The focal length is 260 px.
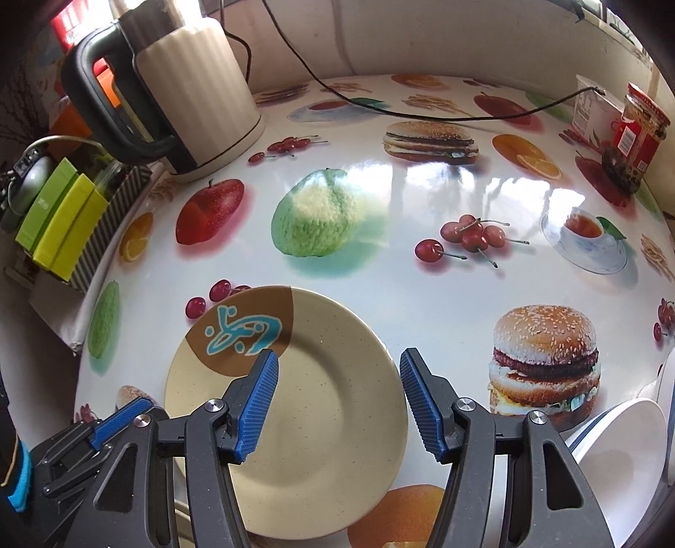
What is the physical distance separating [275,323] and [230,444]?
8.5 centimetres

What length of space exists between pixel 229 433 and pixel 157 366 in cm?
15.0

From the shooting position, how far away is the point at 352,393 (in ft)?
0.393

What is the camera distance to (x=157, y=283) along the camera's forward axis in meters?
0.199

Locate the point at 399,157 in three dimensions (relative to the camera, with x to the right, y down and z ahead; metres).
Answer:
(0.055, -0.114, 0.205)

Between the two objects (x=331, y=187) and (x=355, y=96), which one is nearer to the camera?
(x=331, y=187)

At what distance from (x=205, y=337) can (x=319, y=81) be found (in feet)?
1.287

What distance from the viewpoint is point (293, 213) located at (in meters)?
0.197

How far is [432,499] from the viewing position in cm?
9.8

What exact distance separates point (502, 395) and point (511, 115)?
1.067 ft

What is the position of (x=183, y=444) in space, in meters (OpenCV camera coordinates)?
(-0.048, 0.049, 0.059)

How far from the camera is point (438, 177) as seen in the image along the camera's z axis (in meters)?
0.187

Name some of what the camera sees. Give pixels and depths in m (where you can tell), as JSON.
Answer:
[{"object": "carton", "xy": [591, 110]}, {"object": "cream electric kettle", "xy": [190, 97], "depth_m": 0.173}, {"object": "red jar", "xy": [641, 131]}, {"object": "cream plate", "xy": [321, 426], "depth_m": 0.120}, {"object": "white bowl", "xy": [620, 464]}]

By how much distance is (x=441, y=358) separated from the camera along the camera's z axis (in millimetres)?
132

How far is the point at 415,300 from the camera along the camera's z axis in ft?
0.489

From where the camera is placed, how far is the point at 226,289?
0.587ft

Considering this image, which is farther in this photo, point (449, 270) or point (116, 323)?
point (116, 323)

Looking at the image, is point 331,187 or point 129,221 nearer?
point 331,187
